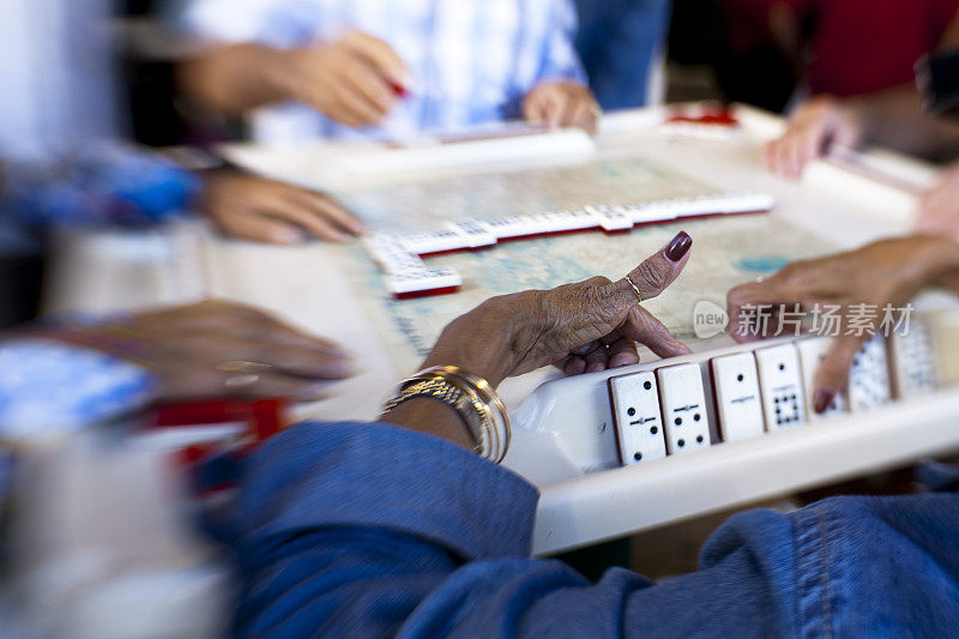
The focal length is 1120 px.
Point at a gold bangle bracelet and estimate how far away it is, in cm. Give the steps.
Position in the image: (464, 403)
Opposite edges: (415, 374), (511, 435)
Apparent size = sqrt((511 - 415)^2 + (435 - 374)^2) = 114 px
Actual size: about 6.2 cm
Depth = focal length * actual size / apparent size = 1120 * 6.2 / 114 = 60.9 cm
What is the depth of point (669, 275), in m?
0.627
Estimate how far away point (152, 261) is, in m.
0.861
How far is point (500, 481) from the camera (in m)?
0.575
